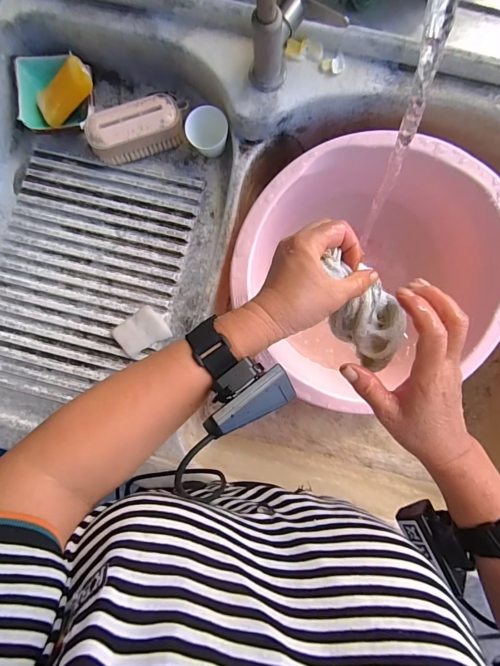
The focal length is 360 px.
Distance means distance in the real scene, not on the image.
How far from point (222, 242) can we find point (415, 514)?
1.196ft

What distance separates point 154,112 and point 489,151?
433mm

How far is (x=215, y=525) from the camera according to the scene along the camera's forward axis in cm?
23.5

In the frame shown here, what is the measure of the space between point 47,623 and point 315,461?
0.404 m

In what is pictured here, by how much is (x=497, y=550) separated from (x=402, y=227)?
40.9cm

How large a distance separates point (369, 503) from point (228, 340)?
32.0 cm

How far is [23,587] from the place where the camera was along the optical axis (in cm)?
17.2

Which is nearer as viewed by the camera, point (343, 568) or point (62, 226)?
point (343, 568)

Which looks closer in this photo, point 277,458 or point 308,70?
point 308,70

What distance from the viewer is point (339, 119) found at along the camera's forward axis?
1.469 feet

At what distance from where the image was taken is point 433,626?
19.7 cm

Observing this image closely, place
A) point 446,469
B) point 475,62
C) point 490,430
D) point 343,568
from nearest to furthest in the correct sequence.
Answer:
point 343,568
point 446,469
point 475,62
point 490,430

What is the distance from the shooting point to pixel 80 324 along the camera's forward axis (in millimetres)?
465

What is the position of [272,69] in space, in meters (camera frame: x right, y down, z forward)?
(0.024, -0.284, 0.383)

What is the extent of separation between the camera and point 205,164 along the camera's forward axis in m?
0.487

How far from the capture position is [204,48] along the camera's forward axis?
413mm

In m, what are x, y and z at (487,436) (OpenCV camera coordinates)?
(0.354, 0.155, 0.531)

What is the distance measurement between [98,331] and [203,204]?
218 millimetres

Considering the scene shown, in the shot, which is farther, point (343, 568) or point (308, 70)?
point (308, 70)

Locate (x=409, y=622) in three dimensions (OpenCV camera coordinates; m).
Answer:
(0.088, 0.159, 0.196)

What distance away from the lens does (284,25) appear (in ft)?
1.173

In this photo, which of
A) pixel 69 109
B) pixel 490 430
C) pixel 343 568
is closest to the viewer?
pixel 343 568

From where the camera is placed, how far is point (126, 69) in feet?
1.575
